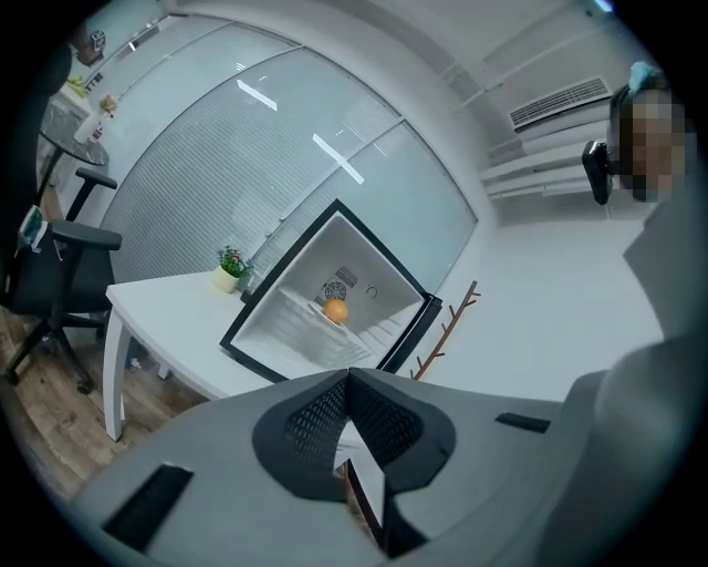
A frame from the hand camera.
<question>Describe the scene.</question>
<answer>A wide fisheye view shows a bright room with large glass panels, a white table and a black office chair on a wood-look floor. An open box-like compartment with a dark frame and white interior holds a round orange object. Part of a grey gripper fills the bottom of the view, and a person's blurred face is at the upper right.</answer>
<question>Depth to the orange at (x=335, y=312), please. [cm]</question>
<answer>It's about 45.1 centimeters away.</answer>
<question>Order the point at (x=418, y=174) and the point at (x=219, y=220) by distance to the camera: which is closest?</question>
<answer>The nearer one is the point at (x=219, y=220).</answer>
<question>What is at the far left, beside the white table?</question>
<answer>A black office chair</answer>
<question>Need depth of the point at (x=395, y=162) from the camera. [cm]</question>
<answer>I'd say 95.1 centimeters.</answer>
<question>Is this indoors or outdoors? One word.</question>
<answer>Indoors</answer>
